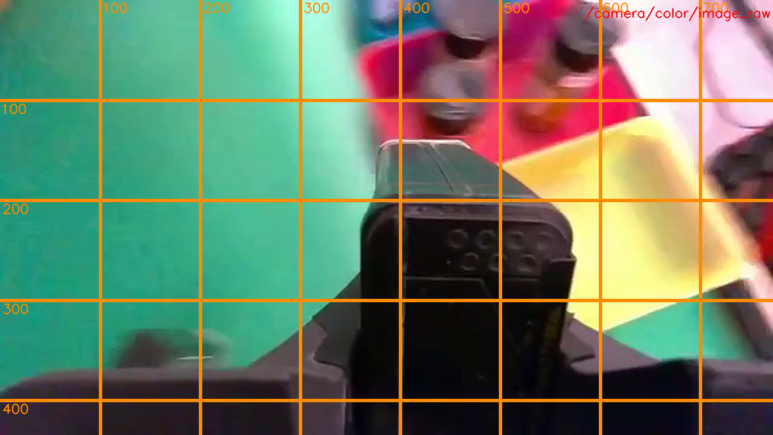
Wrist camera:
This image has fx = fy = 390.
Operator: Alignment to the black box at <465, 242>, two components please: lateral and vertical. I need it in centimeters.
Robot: Right: 0.1cm, up: 3.1cm
